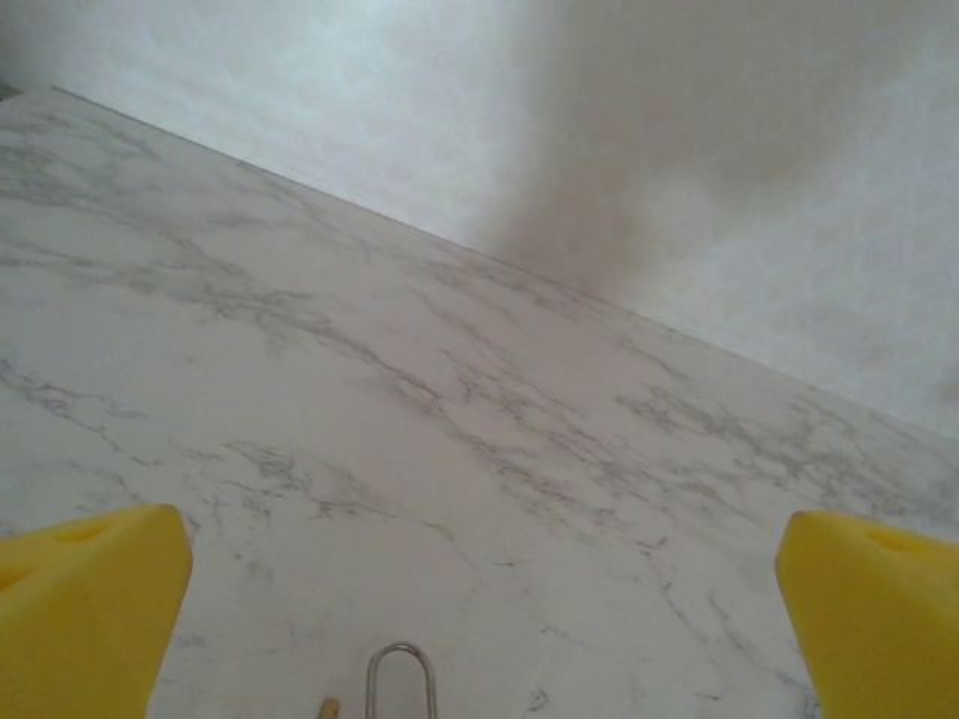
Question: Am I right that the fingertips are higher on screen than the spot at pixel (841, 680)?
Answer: Yes.

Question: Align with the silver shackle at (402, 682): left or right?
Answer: Pretty sure it's left.

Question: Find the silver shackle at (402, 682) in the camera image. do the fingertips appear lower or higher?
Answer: In the camera image, the fingertips appear higher than the silver shackle at (402, 682).

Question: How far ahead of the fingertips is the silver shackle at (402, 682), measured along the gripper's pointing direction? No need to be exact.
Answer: Something like 3 in.

